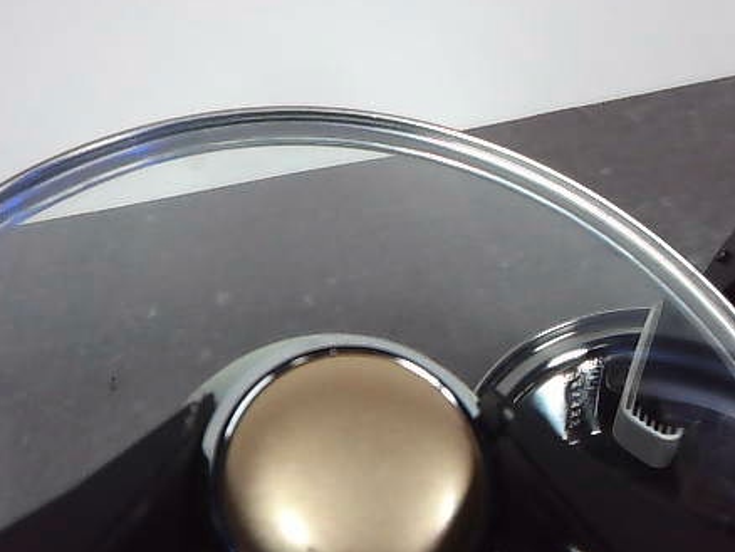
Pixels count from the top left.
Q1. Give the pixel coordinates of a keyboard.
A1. I can't spot any keyboard.

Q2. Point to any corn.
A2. I don't see the corn anywhere in the frame.

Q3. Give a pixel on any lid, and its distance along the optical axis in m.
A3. (x=304, y=245), 0.763 meters

